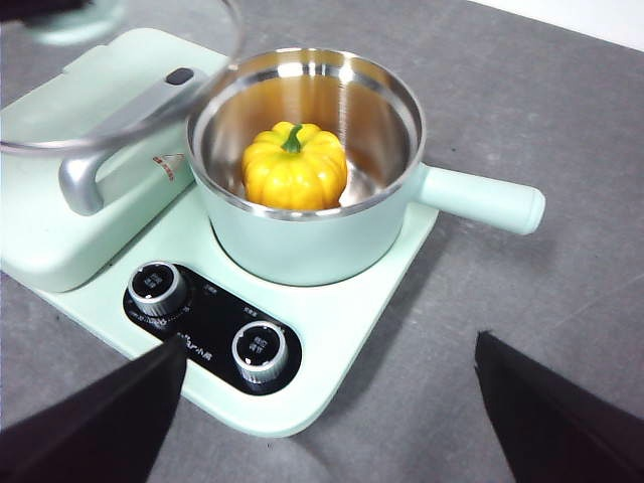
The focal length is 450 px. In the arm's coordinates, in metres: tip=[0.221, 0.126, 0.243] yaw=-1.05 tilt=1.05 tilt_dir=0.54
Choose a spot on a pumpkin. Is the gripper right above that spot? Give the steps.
Pumpkin: at (294, 166)
Going straight down, the gripper lands: below the picture
Offset right in the picture ≈ -0.030 m
Offset up in the picture ≈ 0.188 m
Picture right, in the arm's axes = (cos(yaw), sin(yaw)) = (cos(-1.05), sin(-1.05)) = (0.498, -0.867)
Picture up, in the arm's axes = (-sin(yaw), cos(yaw)) = (0.867, 0.498)
Move = offset right × picture right + offset up × picture up = -0.030 × (0.498, -0.867) + 0.188 × (0.867, 0.498) = (0.148, 0.120) m
New position = tip + move = (0.221, 0.126) + (0.148, 0.120) = (0.369, 0.246) m
Length of the move = √(0.148² + 0.120²) = 0.191 m
Lined up (within 0.02 m)? 0.191 ≥ 0.02, so no
